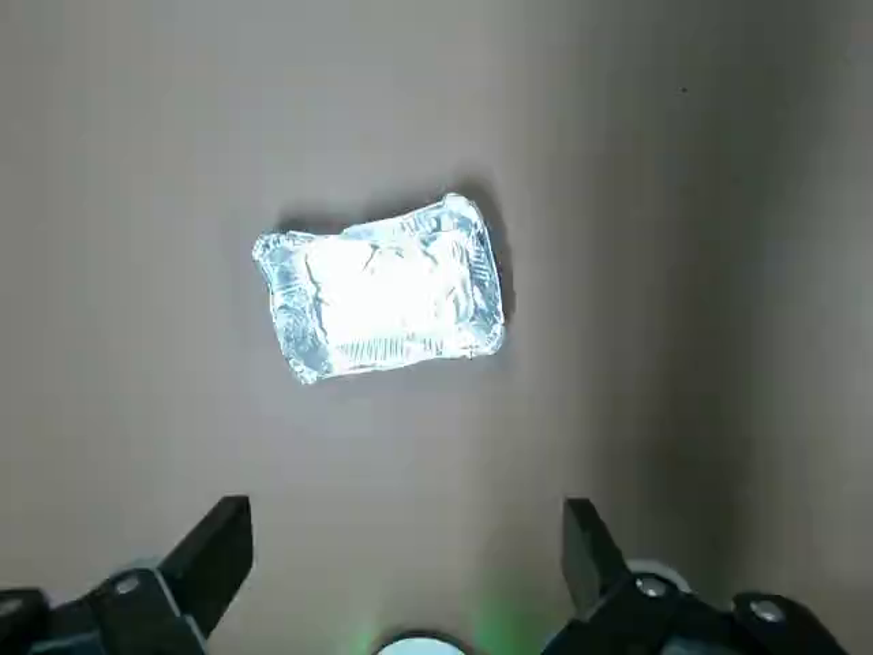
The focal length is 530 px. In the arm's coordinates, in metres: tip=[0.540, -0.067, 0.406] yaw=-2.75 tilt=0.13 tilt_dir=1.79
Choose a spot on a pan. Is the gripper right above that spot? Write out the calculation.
Pan: pixel (379, 289)
Going straight down, the gripper lands at: (446, 284)
Offset right in the image ≈ -0.068 m
Offset up in the image ≈ -0.005 m
Image right, in the arm's axes = (cos(yaw), sin(yaw)) = (cos(-2.75), sin(-2.75)) = (-0.924, -0.382)
Image up, in the arm's axes = (-sin(yaw), cos(yaw)) = (0.382, -0.924)
Move = offset right × image right + offset up × image up = -0.068 × (-0.924, -0.382) + (-0.005) × (0.382, -0.924) = (0.061, 0.031) m
Target = tip + move = (0.540, -0.067) + (0.061, 0.031) = (0.601, -0.036) m
Distance to move = √(0.061² + 0.031²) = 0.068 m
Lined up (within 0.02 m)? 0.068 ≥ 0.02, so no
